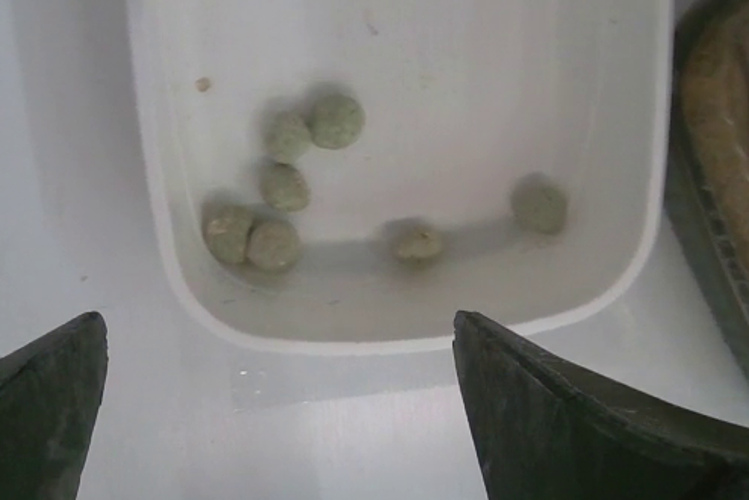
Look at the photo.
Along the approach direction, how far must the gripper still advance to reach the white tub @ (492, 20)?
Around 11 inches forward.

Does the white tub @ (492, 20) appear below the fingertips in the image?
No.

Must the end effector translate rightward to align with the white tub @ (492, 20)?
yes

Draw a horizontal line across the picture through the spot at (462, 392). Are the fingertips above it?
Yes.

